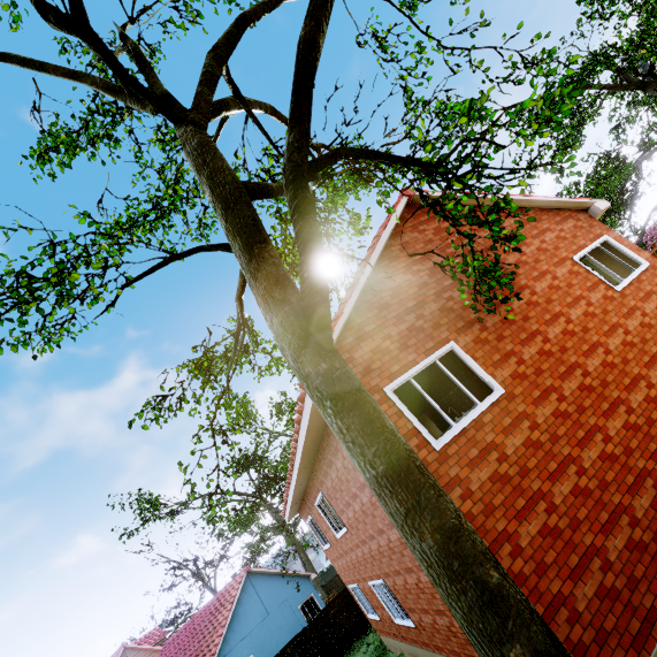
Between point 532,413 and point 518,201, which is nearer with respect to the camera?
point 532,413

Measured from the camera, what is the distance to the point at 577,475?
20.3 ft

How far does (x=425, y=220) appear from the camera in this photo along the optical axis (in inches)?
393

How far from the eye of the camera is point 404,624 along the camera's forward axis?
10.6 meters

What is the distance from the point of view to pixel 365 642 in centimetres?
1739

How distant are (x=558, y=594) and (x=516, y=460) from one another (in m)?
1.89

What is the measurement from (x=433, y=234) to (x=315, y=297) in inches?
263

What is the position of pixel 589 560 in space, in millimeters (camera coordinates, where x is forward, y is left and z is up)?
(5391, -3961, -3523)

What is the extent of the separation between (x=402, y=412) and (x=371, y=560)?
6.71m

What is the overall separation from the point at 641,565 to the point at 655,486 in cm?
150

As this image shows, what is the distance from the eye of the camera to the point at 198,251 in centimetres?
735

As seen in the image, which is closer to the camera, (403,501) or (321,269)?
(403,501)

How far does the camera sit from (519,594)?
3037 mm

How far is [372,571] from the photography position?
1098 centimetres

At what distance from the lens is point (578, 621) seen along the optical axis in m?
4.91

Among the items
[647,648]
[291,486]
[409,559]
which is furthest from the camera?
[291,486]

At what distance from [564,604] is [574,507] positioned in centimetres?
145

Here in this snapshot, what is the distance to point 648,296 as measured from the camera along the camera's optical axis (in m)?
9.31

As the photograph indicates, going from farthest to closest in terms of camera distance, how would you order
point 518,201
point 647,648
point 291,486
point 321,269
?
1. point 291,486
2. point 518,201
3. point 647,648
4. point 321,269

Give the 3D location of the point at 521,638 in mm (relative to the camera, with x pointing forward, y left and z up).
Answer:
(2808, -1533, -2452)

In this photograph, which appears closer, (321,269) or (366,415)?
(366,415)

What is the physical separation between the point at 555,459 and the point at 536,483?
0.65 meters

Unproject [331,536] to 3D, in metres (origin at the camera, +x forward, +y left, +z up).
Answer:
(13.42, -0.14, -7.74)
